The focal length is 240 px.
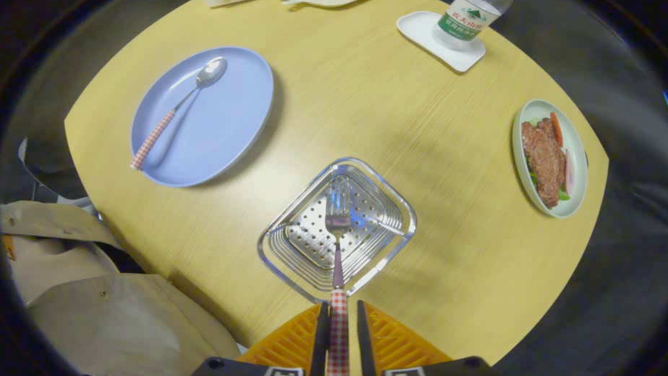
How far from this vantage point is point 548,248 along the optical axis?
0.843ft

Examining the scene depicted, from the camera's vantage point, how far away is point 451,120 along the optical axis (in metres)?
0.272

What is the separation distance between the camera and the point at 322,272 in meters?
0.250

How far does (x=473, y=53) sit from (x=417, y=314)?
461 millimetres

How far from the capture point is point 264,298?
0.258 meters

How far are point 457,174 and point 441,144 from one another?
47 millimetres

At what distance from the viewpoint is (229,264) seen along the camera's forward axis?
0.861 ft

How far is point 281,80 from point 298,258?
0.255 m

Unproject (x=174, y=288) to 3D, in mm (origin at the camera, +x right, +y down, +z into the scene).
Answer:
(-222, 145, 238)

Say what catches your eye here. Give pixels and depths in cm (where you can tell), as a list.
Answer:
- blue plate (231, 124): 26.3 cm
- fork (339, 284)
- wire cutlery holder (391, 194)

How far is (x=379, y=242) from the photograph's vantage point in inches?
10.09

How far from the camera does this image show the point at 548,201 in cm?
23.4

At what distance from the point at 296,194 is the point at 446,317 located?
278mm

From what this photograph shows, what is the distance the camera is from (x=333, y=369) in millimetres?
89

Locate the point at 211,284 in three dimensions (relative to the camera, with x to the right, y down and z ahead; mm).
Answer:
(-168, 141, 263)
